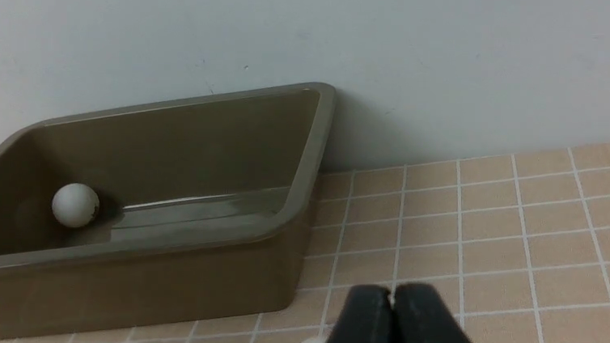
1. Planning a pinch grasp on the white ball near (x=77, y=202): how wide is it? Report lengths in centimeters. Round it.
Around 4 cm
